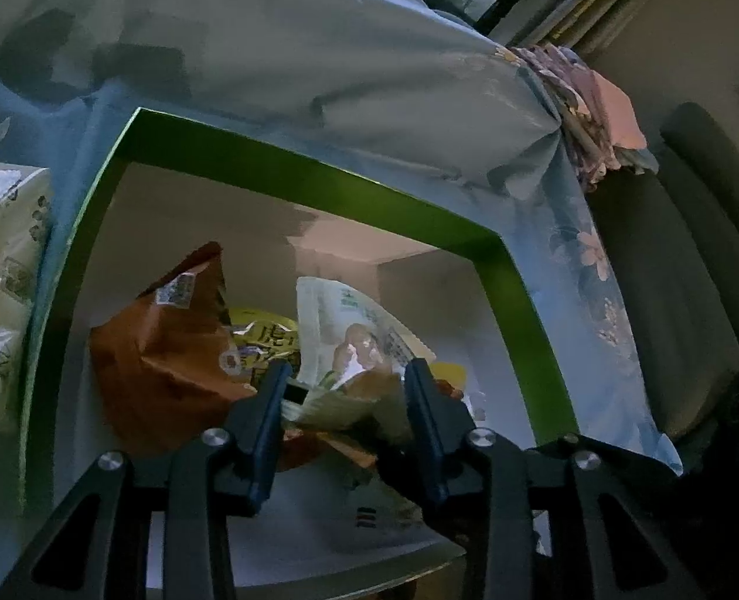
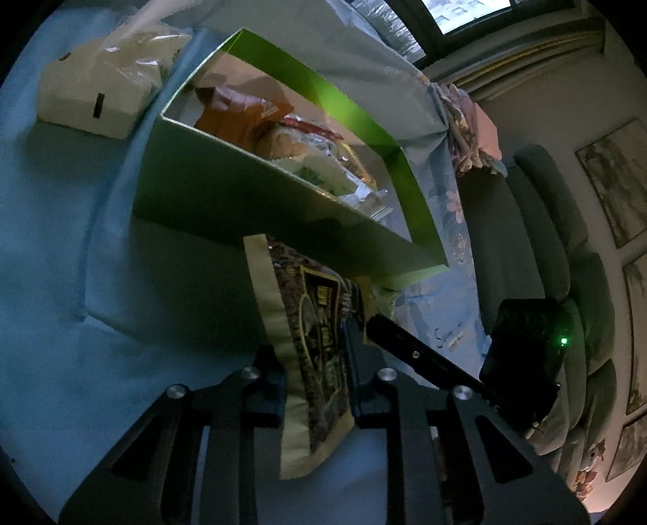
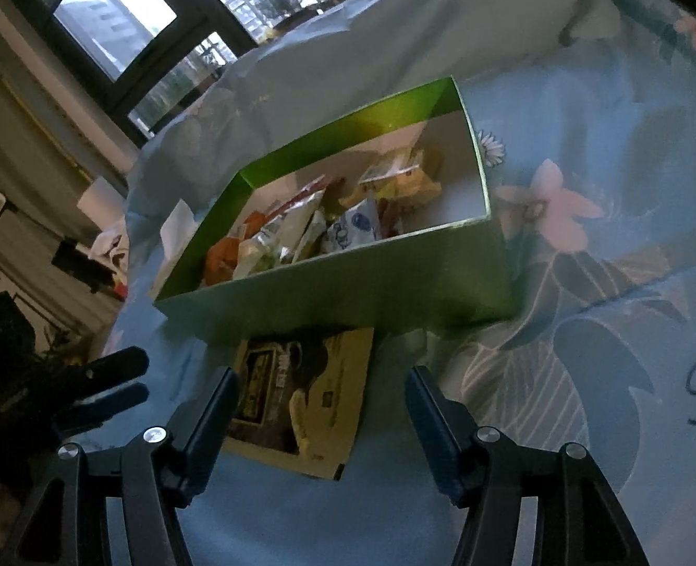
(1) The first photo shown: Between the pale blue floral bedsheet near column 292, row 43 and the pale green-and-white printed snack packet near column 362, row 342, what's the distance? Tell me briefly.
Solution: Straight line: 0.341 metres.
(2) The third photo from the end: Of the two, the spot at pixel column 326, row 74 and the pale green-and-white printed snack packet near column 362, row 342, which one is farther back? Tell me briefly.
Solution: The spot at pixel column 326, row 74.
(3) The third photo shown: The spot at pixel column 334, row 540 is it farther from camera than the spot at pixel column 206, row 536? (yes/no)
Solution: No
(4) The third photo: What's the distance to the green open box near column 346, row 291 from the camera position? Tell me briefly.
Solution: Estimated at 0.167 metres.
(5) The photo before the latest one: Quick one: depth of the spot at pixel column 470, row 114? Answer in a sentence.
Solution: It's about 0.613 metres away.
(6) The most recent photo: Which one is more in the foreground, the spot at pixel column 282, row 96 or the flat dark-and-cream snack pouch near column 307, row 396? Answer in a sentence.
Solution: The flat dark-and-cream snack pouch near column 307, row 396 is closest.
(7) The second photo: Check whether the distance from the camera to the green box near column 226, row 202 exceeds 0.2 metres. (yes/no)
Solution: No
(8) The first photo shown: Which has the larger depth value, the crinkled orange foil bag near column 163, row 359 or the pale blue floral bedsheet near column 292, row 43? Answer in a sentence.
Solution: It would be the pale blue floral bedsheet.
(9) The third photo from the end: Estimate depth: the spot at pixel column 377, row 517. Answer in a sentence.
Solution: I'd estimate 0.153 metres.
